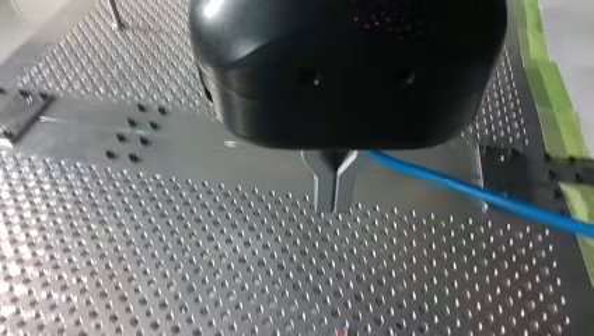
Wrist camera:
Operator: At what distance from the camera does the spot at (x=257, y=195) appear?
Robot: 19.1 inches
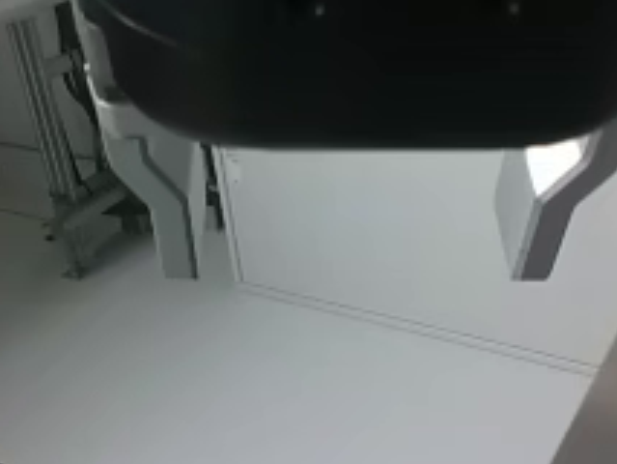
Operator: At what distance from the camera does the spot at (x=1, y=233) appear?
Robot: 94.7 inches
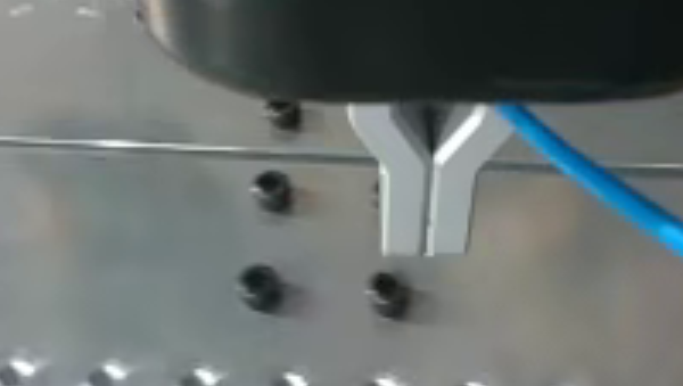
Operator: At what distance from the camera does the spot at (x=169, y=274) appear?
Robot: 9.7 inches
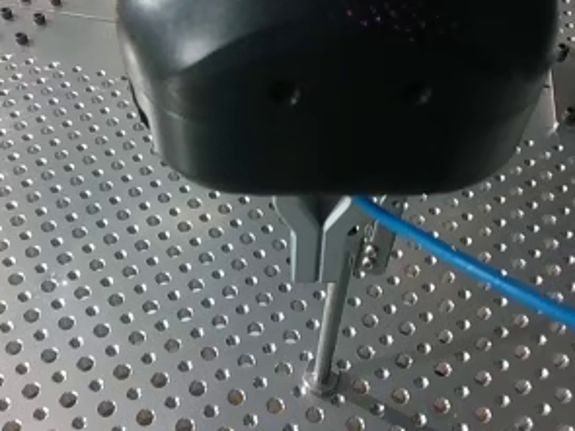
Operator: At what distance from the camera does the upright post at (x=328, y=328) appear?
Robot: 10.1 inches
